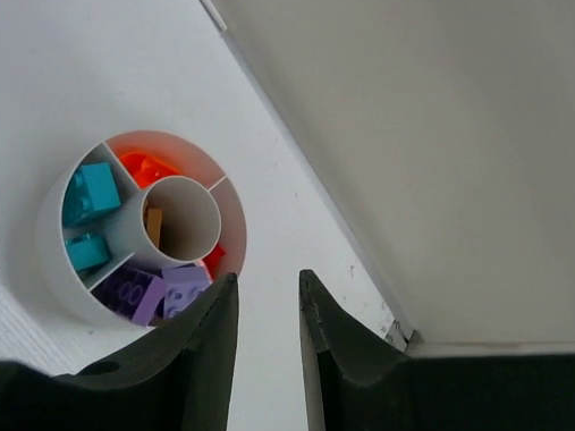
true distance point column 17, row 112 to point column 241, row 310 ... 272 millimetres
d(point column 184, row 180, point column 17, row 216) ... 142 millimetres
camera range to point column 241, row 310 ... 467 millimetres
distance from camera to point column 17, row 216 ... 345 millimetres
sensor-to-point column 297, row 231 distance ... 549 millimetres
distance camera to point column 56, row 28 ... 398 millimetres
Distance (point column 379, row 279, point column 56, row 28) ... 491 millimetres
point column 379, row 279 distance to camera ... 643 millimetres
